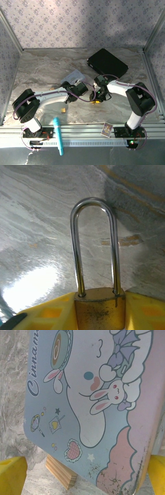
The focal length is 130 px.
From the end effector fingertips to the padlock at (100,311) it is 18 mm.
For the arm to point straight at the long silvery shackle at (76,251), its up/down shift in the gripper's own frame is 38 mm up.
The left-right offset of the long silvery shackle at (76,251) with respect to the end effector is 15 mm left.
